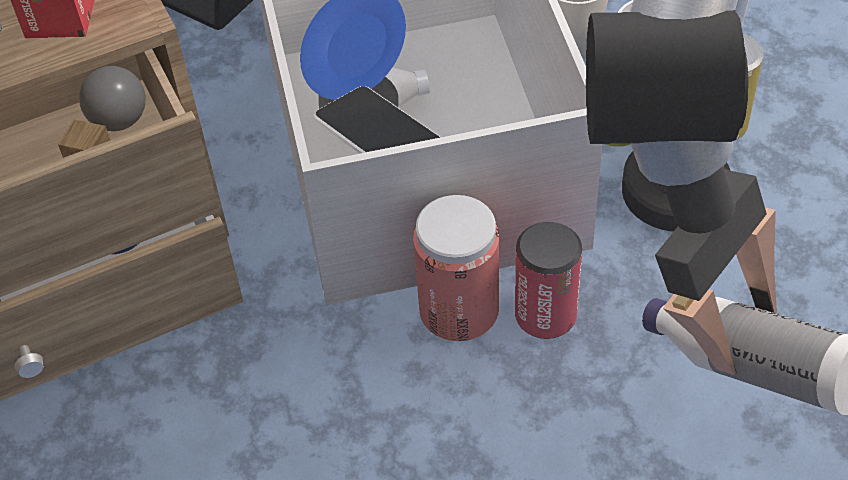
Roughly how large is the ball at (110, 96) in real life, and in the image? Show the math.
Real span ≈ 6.5 cm
Edges: (82, 83), (142, 111)
Span in the image = sqrt((142 - 82)^2 + (111 - 83)^2) = 66 px
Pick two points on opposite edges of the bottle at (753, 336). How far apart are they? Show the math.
Real span ≈ 5.9 cm
Edges: (740, 380), (762, 310)
Span in the image = sqrt((762 - 740)^2 + (380 - 310)^2) = 73 px
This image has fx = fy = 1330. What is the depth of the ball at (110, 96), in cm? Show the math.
Distance = focal length * real span / span in the image = 1330 * 6.5 / 66 = 131.0 cm
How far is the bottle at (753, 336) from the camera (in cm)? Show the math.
Distance = focal length * real span / span in the image = 1330 * 5.9 / 73 = 107.5 cm
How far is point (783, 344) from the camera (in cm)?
104.6
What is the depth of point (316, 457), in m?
1.329
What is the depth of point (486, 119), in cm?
159.8
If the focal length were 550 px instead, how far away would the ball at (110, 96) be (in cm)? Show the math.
Distance = focal length * real span / span in the image = 550 * 6.5 / 66 = 54.2 cm
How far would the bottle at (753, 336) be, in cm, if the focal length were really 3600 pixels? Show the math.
Distance = focal length * real span / span in the image = 3600 * 5.9 / 73 = 291.0 cm
